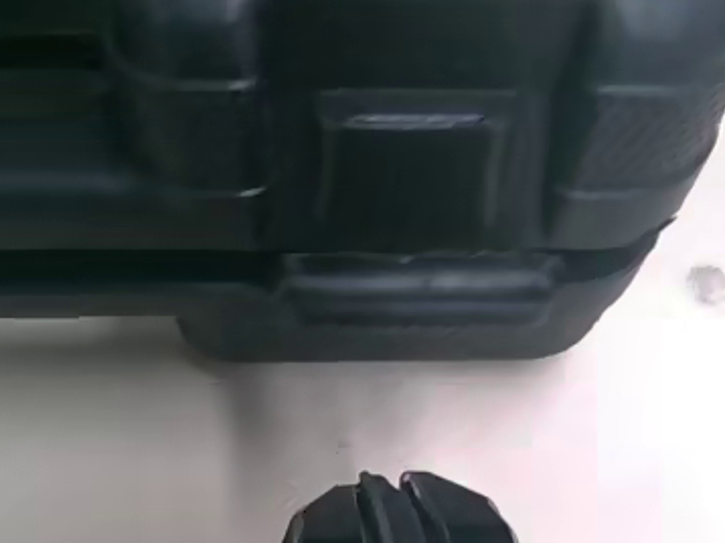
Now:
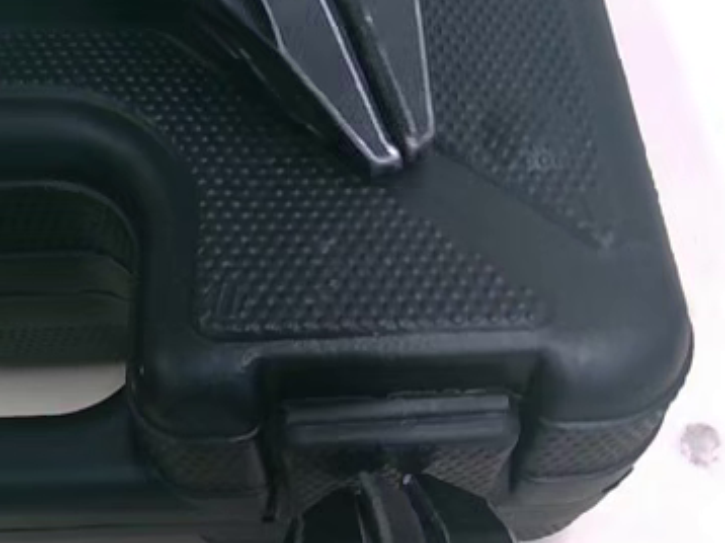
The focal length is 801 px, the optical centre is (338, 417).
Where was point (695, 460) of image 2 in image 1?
[703, 300]
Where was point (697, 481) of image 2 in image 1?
[706, 310]
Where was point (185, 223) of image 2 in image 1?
out of view
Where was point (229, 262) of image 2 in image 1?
out of view
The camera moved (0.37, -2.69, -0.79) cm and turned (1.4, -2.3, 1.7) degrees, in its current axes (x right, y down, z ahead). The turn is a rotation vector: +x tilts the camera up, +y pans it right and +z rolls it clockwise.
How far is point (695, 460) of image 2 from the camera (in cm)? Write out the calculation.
Same point in image 1: (703, 300)
Lens distortion: small
Without the rotation = (703, 300) rotated by (-1.4, 2.3, -1.7) degrees = (738, 306)
Parallax in y = 306 - 460 = -154 px
Pixels from centre = 306 - 417 = -111 px
Depth = (focal length × move down - pixels from centre × move ahead) / parallax = (801 × (-2.69) - (-111) × (-0.79)) / (-154) = (-2154.69 - 87.69) / (-154) = -2242.38 / (-154) = 14.6 cm
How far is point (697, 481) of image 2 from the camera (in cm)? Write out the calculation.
Same point in image 1: (706, 310)
Lens distortion: small
Without the rotation = (706, 310) rotated by (-1.4, 2.3, -1.7) degrees = (741, 316)
Parallax in y = 316 - 481 = -165 px
Pixels from centre = 316 - 417 = -101 px
Depth = (focal length × move down - pixels from centre × move ahead) / parallax = (801 × (-2.69) - (-101) × (-0.79)) / (-165) = (-2154.69 - 79.79) / (-165) = -2234.48 / (-165) = 13.5 cm
